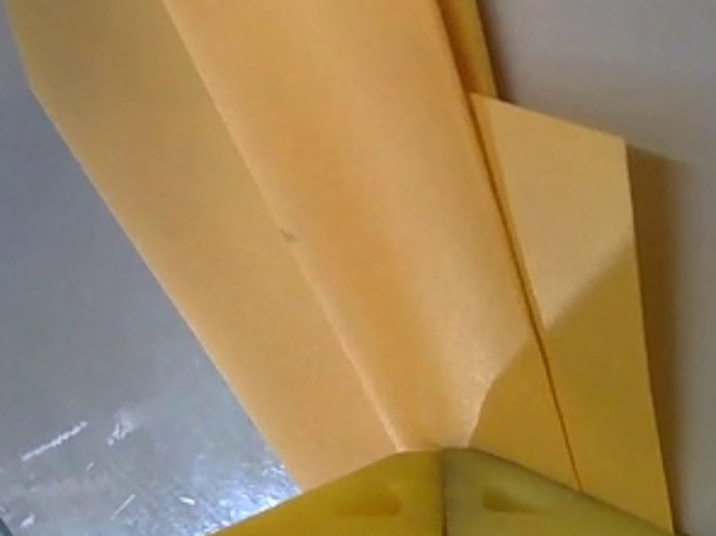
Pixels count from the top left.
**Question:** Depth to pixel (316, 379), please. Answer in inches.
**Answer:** 4 in.

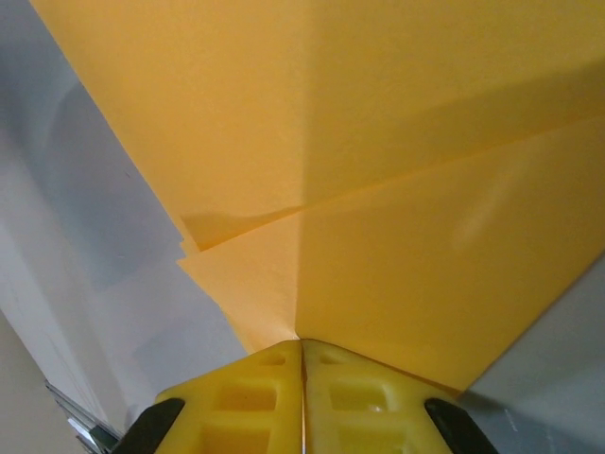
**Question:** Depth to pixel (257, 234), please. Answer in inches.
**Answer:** 3 in.

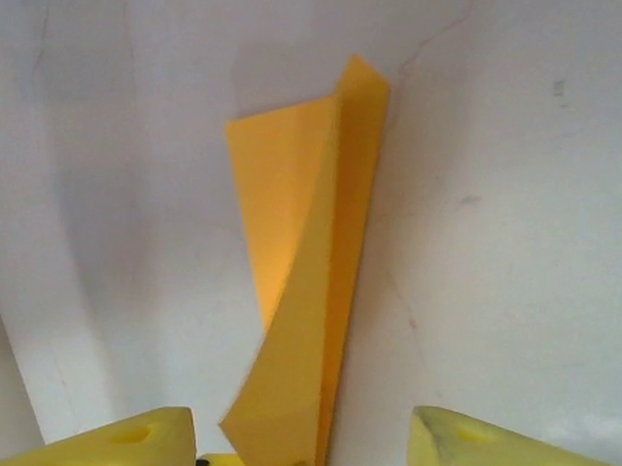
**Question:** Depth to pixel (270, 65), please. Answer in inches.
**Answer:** 8 in.

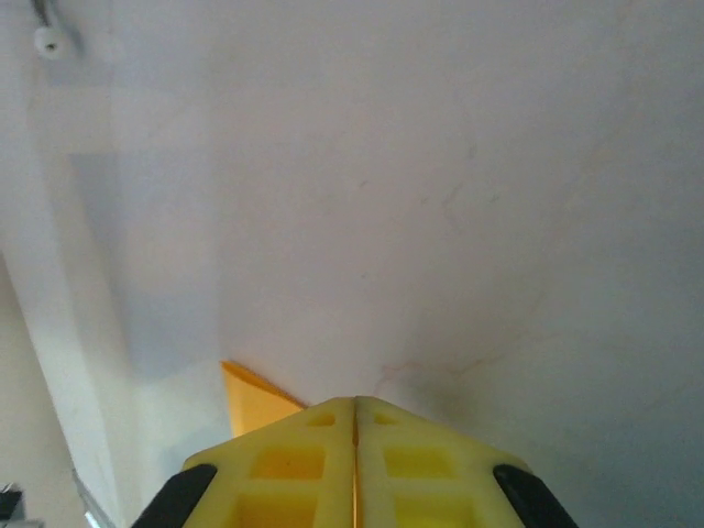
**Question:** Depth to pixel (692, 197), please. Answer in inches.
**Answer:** 2 in.

